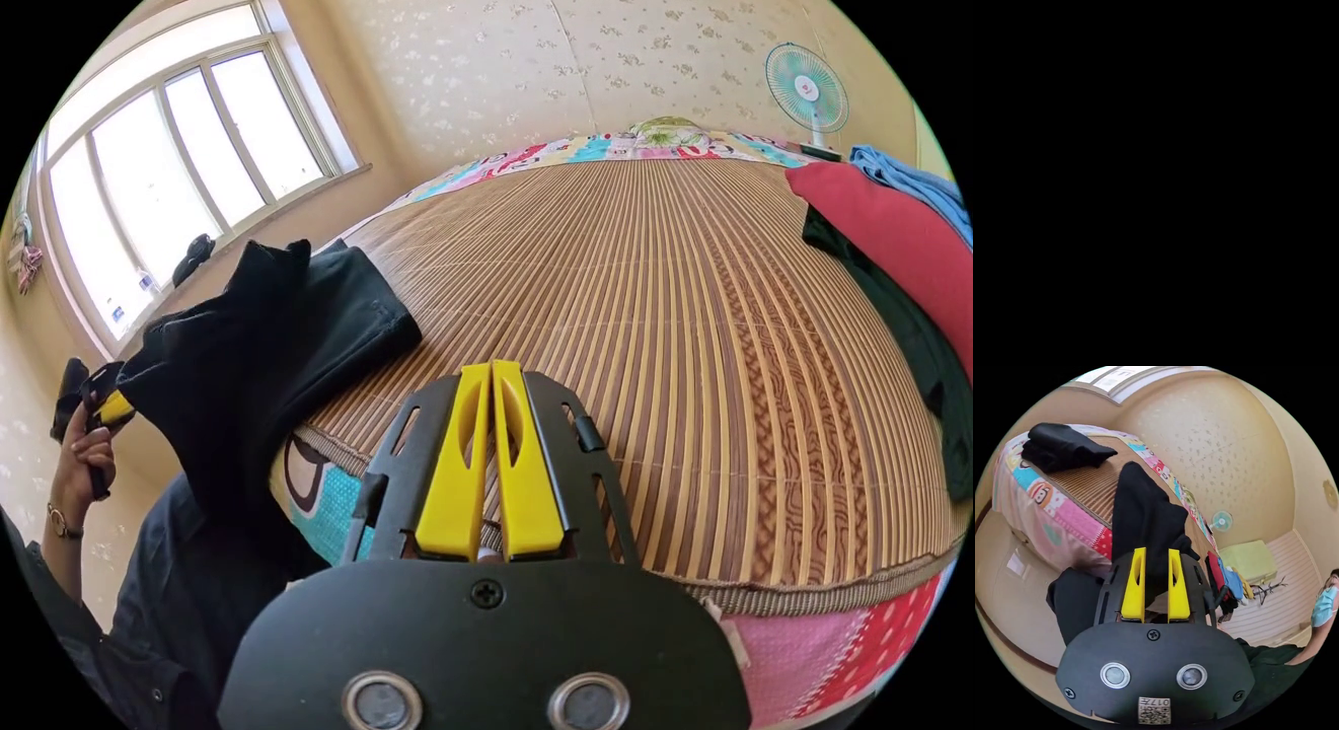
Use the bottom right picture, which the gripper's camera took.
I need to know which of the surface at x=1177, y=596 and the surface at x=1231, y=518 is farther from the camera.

the surface at x=1231, y=518

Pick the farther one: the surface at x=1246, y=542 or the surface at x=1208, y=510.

the surface at x=1246, y=542

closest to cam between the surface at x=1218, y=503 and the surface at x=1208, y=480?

the surface at x=1208, y=480

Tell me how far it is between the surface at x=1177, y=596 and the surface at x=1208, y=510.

about 1.85 m

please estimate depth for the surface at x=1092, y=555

about 0.23 m

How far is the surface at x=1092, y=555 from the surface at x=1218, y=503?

about 1.85 m

